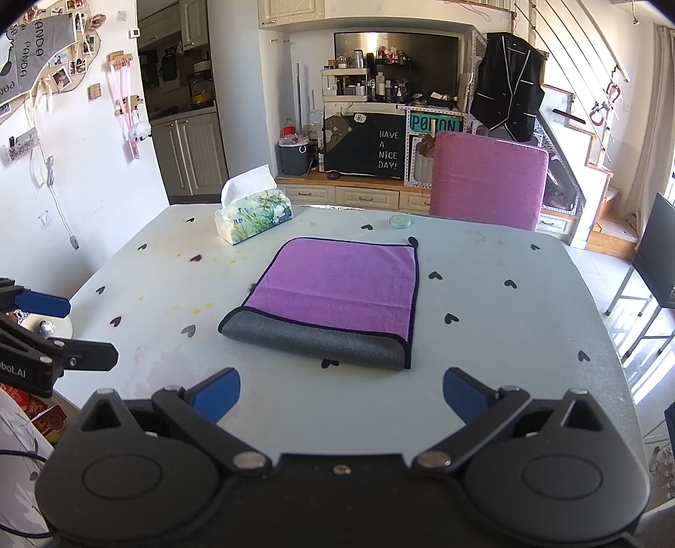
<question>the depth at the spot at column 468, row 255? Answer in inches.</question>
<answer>25.3</answer>
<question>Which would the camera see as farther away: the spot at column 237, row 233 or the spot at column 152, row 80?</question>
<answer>spot at column 152, row 80</answer>
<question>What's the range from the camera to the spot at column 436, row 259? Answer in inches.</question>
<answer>25.1</answer>
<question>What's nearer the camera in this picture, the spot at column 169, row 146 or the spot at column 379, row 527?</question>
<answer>spot at column 379, row 527</answer>
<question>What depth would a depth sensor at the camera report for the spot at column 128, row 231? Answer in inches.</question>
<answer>45.3</answer>
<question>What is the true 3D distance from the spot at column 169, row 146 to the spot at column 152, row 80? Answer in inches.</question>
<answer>40.7</answer>
